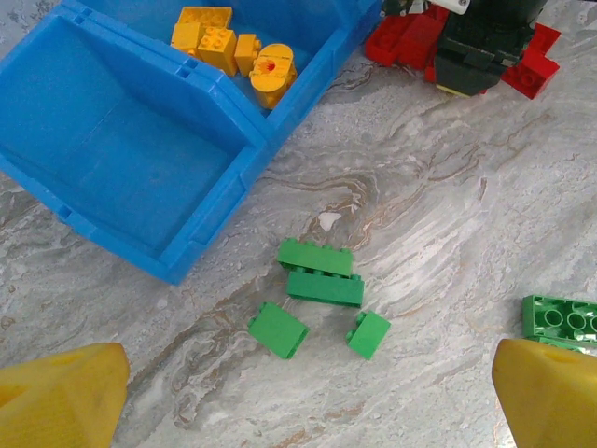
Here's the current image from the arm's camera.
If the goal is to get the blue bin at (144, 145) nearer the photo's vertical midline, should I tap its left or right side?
left
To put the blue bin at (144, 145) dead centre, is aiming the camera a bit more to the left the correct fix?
yes
